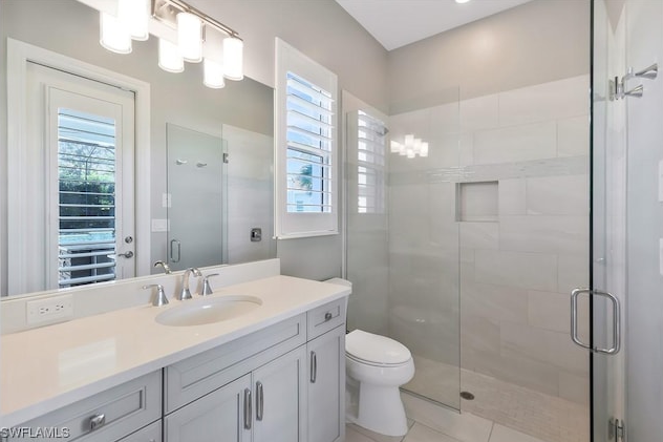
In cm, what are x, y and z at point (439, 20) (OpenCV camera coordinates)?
(83, -155, 257)

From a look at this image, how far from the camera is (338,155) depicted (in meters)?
2.46

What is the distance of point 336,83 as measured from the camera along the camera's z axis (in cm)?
240

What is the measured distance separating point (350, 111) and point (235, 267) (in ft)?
4.94

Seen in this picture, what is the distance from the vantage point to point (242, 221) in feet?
6.02

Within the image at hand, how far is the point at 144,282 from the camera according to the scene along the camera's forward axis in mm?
1402

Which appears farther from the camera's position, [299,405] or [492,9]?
[492,9]

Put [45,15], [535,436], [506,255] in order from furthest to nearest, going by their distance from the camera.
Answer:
[506,255], [535,436], [45,15]

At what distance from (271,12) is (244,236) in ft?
4.29

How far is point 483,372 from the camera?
252 centimetres

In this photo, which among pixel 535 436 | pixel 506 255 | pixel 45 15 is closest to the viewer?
pixel 45 15

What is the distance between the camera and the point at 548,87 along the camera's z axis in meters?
2.29

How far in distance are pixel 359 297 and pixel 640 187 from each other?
1.77 meters

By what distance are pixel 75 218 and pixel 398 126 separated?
2.16 m

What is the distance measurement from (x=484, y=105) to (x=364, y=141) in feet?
3.10

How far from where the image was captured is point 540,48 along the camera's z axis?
7.66ft

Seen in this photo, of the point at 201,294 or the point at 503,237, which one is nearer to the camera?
the point at 201,294

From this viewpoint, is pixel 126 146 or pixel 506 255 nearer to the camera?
pixel 126 146

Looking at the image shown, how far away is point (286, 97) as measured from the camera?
2.01 meters

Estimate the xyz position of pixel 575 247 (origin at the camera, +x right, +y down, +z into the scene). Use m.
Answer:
(1.62, 0.17, 2.20)

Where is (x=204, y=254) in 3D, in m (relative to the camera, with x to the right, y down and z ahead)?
(-0.63, 0.17, 1.65)

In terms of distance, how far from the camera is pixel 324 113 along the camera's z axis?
228cm

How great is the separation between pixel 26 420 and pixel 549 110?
2.92 m
